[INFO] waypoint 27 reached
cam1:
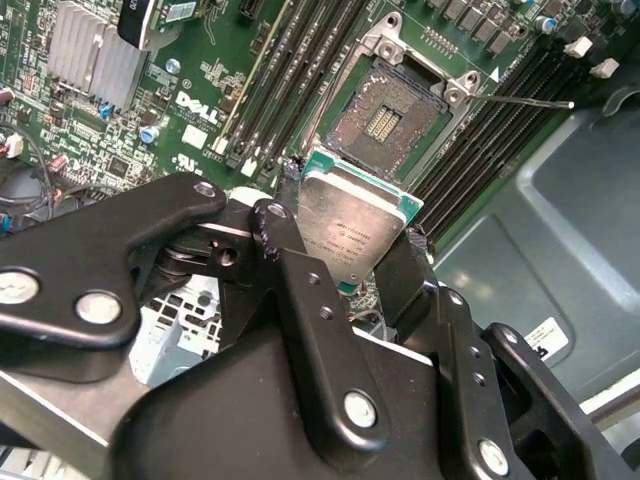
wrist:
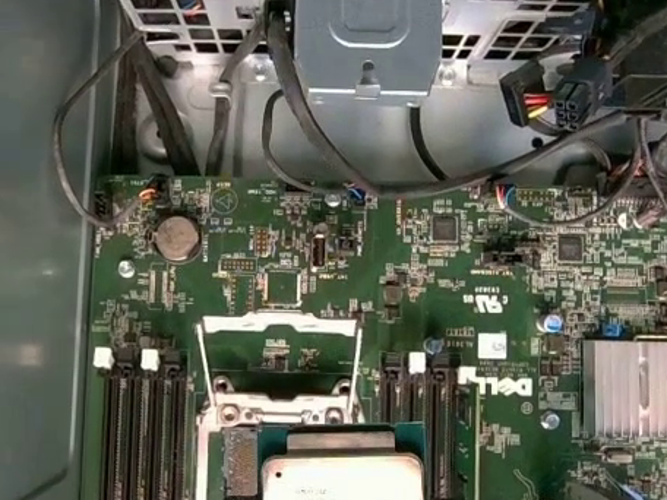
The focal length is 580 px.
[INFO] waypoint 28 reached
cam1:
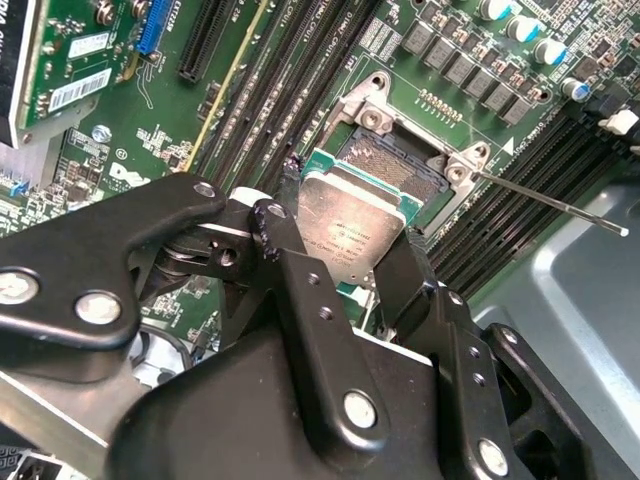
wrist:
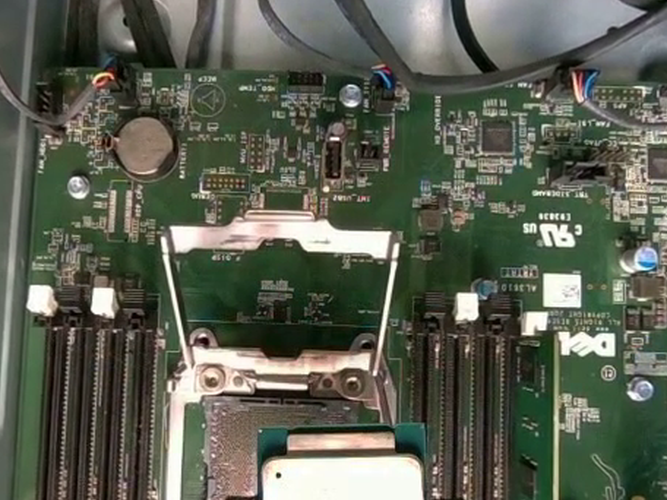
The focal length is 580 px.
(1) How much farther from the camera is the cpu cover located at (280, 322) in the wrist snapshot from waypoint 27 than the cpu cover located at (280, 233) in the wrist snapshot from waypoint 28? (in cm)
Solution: 6.6 cm
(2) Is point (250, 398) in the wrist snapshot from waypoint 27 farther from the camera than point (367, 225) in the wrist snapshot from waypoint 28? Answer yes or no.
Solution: yes
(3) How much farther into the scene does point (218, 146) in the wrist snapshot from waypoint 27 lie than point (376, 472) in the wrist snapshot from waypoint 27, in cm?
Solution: 14.3 cm
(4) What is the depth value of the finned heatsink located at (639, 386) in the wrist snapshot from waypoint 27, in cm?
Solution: 25.4 cm
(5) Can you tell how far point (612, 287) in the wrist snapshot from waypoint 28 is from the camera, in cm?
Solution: 20.2 cm
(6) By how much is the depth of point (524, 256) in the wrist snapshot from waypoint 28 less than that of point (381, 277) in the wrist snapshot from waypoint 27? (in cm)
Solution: 6.5 cm
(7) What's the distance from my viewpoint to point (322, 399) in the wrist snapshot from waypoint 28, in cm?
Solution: 18.7 cm
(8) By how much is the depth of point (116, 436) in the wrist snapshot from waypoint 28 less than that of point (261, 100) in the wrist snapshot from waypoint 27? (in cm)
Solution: 10.3 cm
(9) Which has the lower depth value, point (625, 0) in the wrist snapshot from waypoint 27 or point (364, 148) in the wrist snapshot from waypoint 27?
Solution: point (625, 0) in the wrist snapshot from waypoint 27
